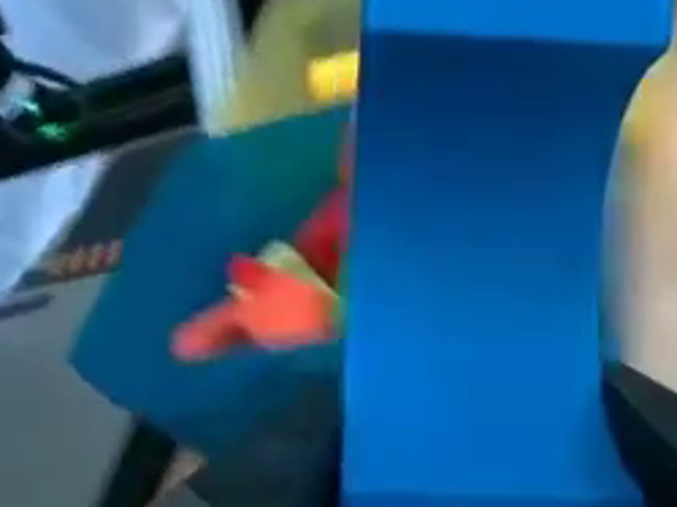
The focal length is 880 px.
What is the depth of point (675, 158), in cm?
34.0
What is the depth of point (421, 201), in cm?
9.4
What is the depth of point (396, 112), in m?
0.093
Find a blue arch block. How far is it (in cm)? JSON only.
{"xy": [494, 239], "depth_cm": 9.3}
